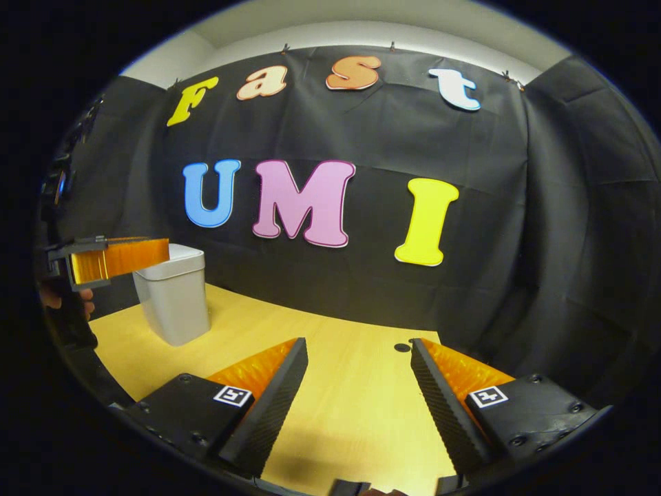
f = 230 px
Prompt: What's the z-distance of point (310, 159) from the camera?
Response: 70.1 centimeters

Prompt: If I'm looking through this camera, how far away is point (504, 341)?
Response: 54.1 centimeters

Prompt: Nearer to camera: point (299, 147), or point (232, 263)?
Response: point (299, 147)

